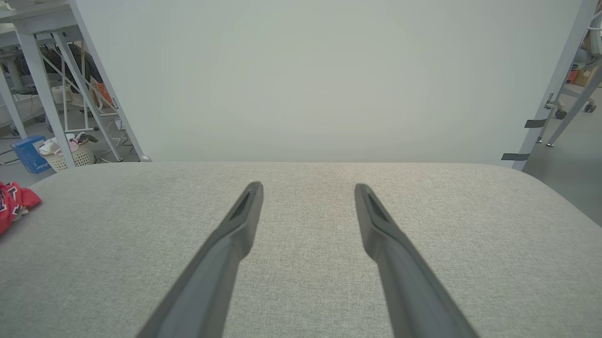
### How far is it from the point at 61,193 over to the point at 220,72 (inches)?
17.2 inches

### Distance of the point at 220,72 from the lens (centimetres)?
61.5 centimetres

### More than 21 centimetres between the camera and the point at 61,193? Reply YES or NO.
YES

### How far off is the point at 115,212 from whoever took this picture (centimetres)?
35.9 centimetres

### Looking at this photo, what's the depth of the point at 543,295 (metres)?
0.213 metres

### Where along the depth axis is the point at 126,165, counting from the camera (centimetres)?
53.9 centimetres

